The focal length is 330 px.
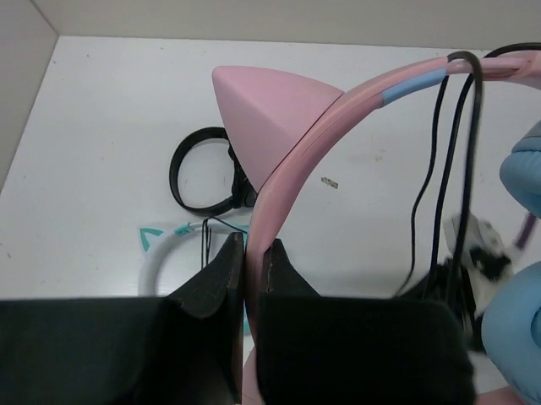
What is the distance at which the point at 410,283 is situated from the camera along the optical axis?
492 millimetres

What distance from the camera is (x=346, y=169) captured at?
56.1 centimetres

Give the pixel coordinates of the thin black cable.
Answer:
(474, 126)

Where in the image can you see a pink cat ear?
(270,105)

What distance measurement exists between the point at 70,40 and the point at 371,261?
0.717m

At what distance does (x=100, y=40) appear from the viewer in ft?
2.176

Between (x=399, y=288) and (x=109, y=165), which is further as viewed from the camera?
(x=109, y=165)

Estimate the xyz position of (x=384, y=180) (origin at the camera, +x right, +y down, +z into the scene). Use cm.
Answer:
(18.9, -4.1, 55.3)

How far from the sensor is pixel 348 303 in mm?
34

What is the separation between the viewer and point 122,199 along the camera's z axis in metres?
0.538

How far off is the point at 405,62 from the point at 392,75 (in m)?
0.630

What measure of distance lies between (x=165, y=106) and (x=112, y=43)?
200 millimetres

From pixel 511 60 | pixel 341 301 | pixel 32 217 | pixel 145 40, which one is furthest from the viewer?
pixel 145 40

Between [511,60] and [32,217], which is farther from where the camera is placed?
[32,217]

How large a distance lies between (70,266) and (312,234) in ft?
1.217

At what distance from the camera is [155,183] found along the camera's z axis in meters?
0.549

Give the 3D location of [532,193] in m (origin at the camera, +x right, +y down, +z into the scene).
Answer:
(0.115, -0.005, 0.143)

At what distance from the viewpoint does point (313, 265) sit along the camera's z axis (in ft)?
1.642

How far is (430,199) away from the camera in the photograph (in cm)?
54.1
